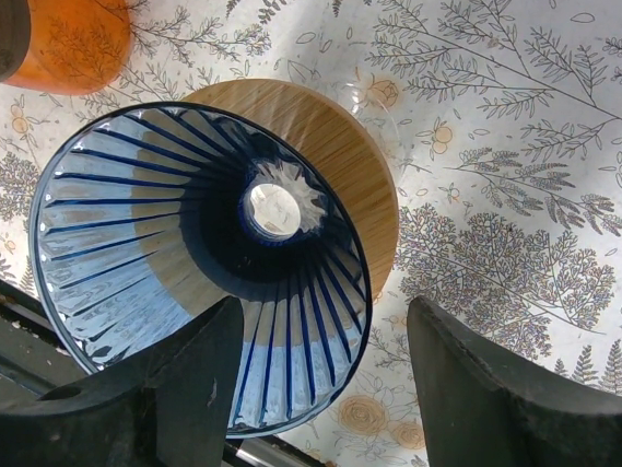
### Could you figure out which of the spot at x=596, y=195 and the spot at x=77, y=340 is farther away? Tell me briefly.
That's the spot at x=596, y=195.

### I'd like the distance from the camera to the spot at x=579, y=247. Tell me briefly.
It's roughly 28.8cm from the lens.

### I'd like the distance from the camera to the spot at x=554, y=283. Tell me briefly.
29.9cm from the camera.

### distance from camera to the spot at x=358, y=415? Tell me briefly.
I'd estimate 37.0cm.

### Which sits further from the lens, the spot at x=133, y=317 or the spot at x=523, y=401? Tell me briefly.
The spot at x=133, y=317 is further.

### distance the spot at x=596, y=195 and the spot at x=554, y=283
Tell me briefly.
Around 6.1cm.

